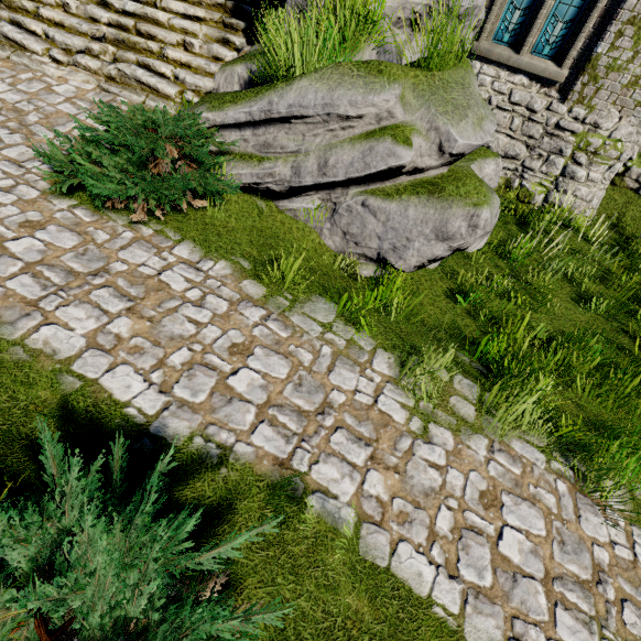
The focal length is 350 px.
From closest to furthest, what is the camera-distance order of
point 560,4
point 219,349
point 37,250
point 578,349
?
1. point 219,349
2. point 37,250
3. point 578,349
4. point 560,4

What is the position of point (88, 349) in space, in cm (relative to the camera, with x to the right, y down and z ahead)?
(-206, 26, 316)

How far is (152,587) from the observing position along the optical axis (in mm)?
1612

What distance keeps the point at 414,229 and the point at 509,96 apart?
676 cm

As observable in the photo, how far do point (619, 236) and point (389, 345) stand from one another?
30.4 ft

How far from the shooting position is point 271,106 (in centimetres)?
464

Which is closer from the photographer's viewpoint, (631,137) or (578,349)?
(578,349)

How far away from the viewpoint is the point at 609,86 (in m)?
8.19

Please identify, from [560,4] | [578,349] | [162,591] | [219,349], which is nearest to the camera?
[162,591]

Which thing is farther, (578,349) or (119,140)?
(578,349)

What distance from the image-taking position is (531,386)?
13.5 ft

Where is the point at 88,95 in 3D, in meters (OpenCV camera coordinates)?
(-3.85, -3.74, 6.00)

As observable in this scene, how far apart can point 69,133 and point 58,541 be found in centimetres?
576

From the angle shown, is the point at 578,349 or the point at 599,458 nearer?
the point at 599,458

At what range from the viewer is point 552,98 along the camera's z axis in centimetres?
882

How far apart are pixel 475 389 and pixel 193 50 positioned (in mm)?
7439

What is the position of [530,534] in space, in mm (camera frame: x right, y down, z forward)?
(1878, 1918, 3082)

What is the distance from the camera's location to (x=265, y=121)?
481cm

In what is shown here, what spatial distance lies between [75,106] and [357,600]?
24.9ft

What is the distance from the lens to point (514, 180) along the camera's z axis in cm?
972

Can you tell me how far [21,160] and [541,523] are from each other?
732cm

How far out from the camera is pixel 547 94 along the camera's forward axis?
8831 mm

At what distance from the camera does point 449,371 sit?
166 inches
